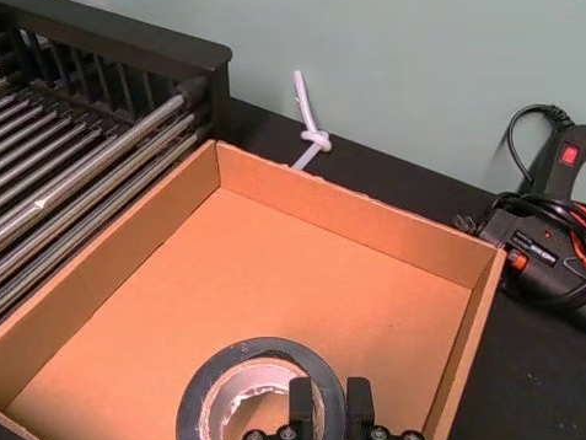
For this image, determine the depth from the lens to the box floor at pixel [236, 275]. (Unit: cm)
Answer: I'd say 30 cm.
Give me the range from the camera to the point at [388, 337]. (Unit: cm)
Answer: 27 cm, roughly.
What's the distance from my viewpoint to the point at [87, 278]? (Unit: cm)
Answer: Depth: 26 cm.
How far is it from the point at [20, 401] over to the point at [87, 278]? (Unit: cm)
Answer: Around 7 cm.
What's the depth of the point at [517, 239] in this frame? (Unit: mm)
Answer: 274 mm, roughly.
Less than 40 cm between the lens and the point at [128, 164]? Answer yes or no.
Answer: Yes.
